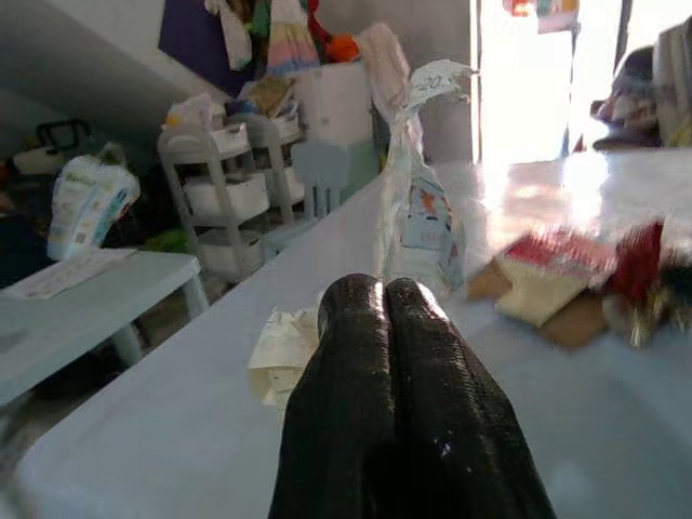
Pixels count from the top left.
Query: Distance to the point at column 497, row 276 exceeds distance to the point at column 619, row 351 by how much?
Result: 0.086 m
Query: What distance separates the point at column 202, row 401 from the camera?
Result: 0.288 m
Query: Please tell me the depth of the point at column 488, row 212 as seen from the camera.
Result: 0.573 m
Query: How far away does the point at column 535, row 292 sit from the point where this was shot?
Result: 0.316 m
Query: What depth does the camera see the point at column 422, row 325 at?
Result: 0.074 m
